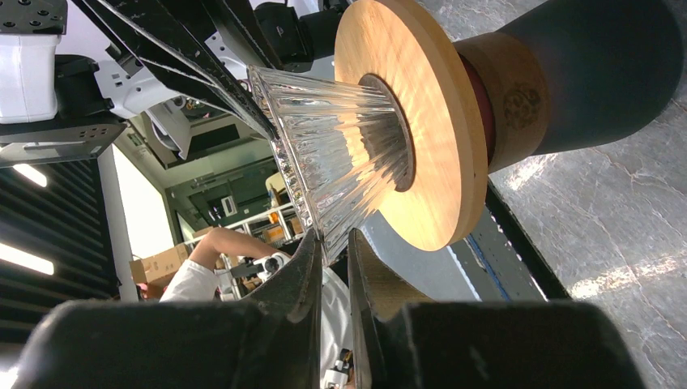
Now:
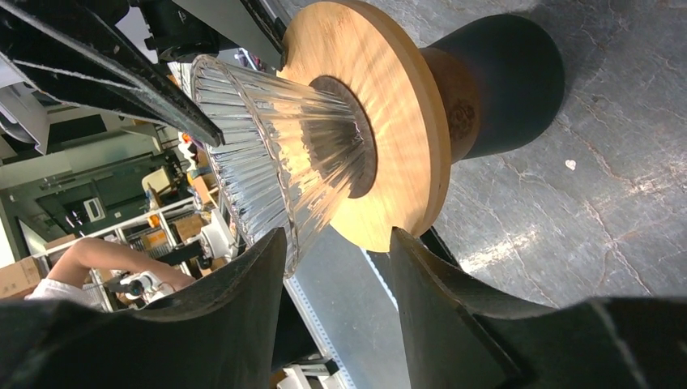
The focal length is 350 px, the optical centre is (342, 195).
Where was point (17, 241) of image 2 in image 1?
[175, 230]
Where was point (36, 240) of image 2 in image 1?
[187, 229]
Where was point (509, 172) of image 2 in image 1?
[617, 172]
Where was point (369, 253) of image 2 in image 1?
[459, 259]
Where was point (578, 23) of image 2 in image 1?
out of view
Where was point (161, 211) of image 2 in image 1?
[280, 209]
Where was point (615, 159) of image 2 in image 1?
out of view
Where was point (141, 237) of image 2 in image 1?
[263, 232]
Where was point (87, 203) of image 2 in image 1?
[223, 201]
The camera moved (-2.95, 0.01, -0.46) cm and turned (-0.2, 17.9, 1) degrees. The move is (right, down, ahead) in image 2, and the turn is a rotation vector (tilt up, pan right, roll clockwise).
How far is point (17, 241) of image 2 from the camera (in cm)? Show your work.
In image 1: (175, 230)
Lens distortion: small
Without the rotation = (175, 230) rotated by (0.2, -17.9, -1) degrees = (12, 242)
Disparity in x = 12 − 17 = -5 px, too small to triangulate
Estimated depth ≈ 412.3 cm
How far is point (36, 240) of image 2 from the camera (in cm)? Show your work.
In image 1: (187, 229)
Lens distortion: small
Without the rotation = (187, 229) rotated by (0.2, -17.9, -1) degrees = (30, 240)
Disparity in x = 30 − 36 = -6 px, too small to triangulate
Estimated depth ≈ 421.8 cm
